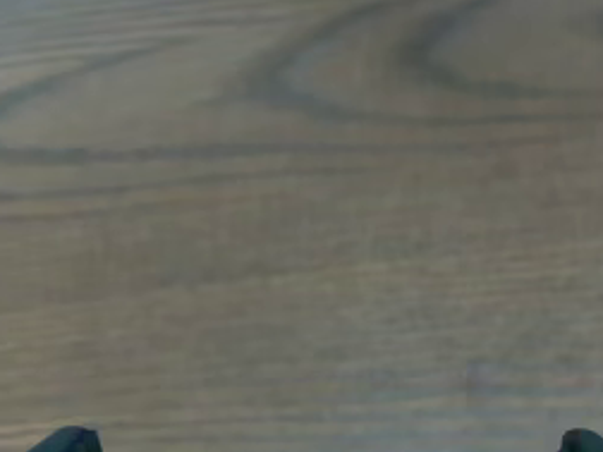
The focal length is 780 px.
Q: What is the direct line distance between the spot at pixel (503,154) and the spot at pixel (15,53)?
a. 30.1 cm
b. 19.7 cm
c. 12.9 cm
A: a.
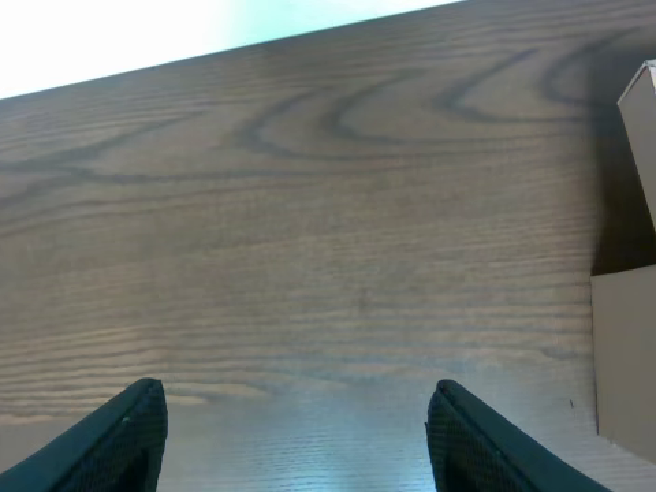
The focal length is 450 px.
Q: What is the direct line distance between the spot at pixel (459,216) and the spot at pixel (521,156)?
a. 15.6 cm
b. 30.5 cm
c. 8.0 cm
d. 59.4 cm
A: c.
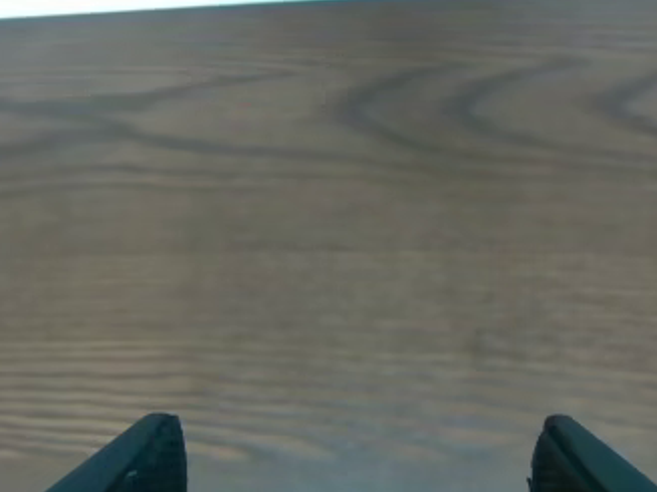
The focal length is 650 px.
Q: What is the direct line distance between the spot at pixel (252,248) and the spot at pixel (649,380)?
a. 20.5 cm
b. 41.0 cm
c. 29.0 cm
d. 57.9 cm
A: c.
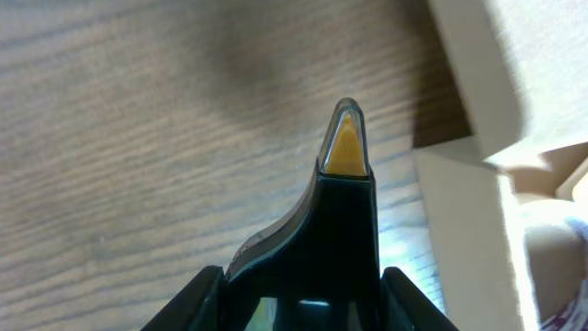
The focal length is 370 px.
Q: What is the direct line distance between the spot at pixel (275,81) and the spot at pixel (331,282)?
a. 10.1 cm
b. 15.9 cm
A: b.
